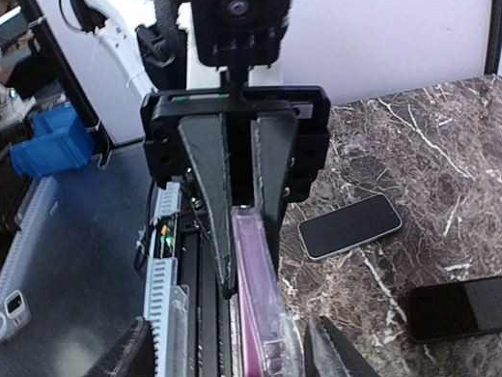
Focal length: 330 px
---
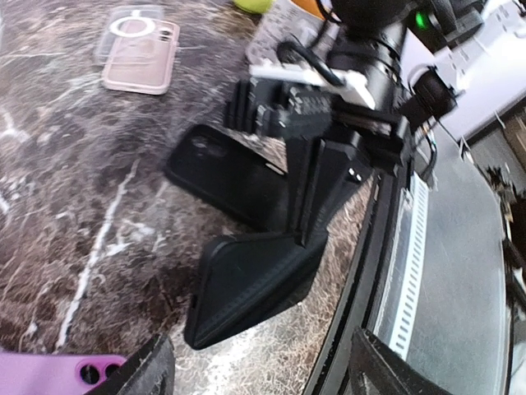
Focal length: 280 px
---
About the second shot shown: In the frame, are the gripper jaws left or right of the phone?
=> right
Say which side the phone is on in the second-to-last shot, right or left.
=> right
